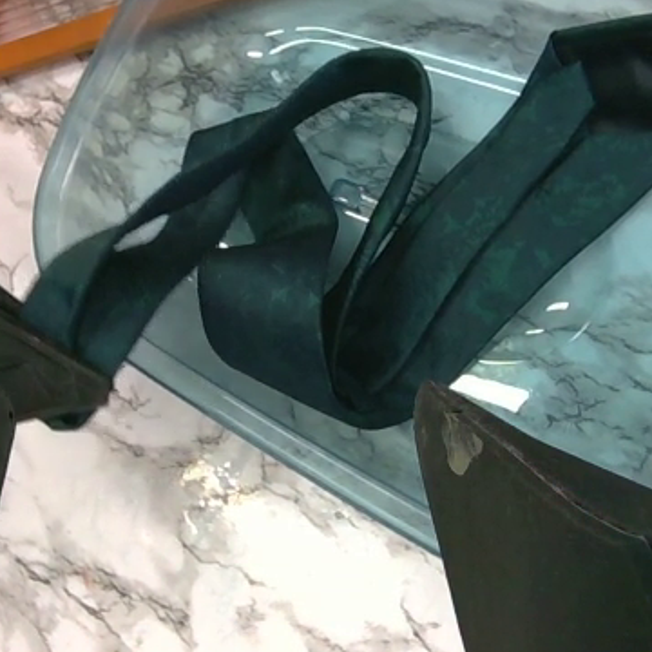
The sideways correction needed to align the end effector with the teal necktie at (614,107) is 18.2 centimetres to the right.
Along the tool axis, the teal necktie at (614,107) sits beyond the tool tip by 19.8 centimetres.
